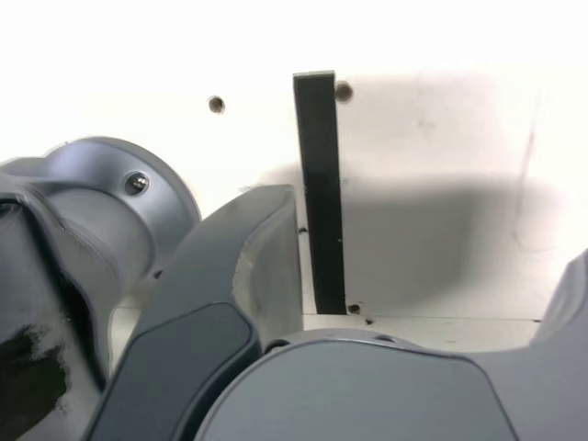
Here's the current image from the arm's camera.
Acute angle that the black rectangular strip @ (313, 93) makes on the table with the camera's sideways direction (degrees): 84
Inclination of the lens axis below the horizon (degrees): 60
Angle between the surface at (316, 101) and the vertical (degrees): 90
